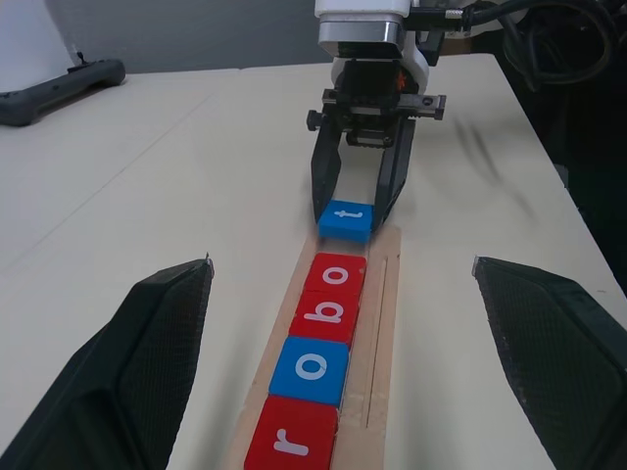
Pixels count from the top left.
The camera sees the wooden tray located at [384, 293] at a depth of 22 cm.
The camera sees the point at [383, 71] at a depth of 24 cm.
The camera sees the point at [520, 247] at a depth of 25 cm.
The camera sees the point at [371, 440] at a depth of 16 cm.
